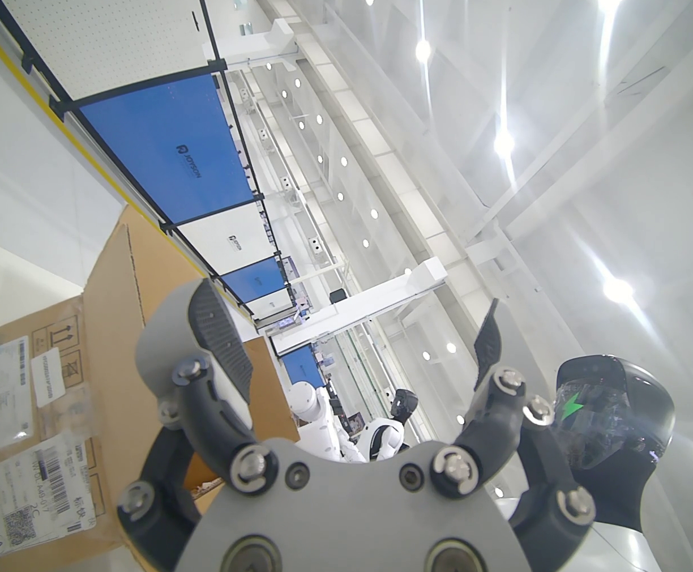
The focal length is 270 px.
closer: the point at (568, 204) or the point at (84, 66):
the point at (84, 66)
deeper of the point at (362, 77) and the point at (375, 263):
the point at (375, 263)
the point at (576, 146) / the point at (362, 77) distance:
5.3m
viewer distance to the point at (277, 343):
6.5m
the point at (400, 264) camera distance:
7.4m
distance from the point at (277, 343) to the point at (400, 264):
3.8m
